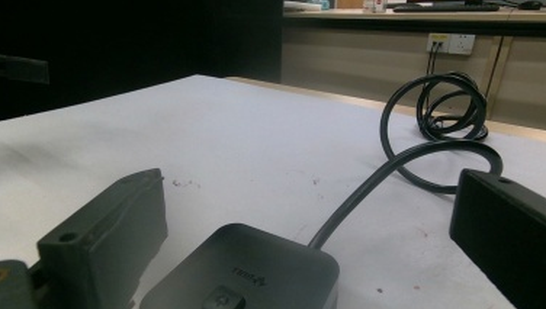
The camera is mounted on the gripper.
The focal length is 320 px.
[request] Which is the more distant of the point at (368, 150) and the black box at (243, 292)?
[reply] The point at (368, 150).
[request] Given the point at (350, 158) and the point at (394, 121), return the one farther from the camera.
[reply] The point at (394, 121).
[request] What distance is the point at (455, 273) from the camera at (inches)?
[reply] 7.4 inches.
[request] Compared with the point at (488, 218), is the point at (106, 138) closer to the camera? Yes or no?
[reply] No.
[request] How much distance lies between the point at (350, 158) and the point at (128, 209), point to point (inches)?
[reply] 10.9 inches.
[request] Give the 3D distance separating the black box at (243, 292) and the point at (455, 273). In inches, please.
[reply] 5.7 inches.
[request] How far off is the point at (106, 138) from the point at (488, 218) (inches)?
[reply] 16.7 inches.
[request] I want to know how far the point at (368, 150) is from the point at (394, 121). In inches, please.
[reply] 4.0 inches.
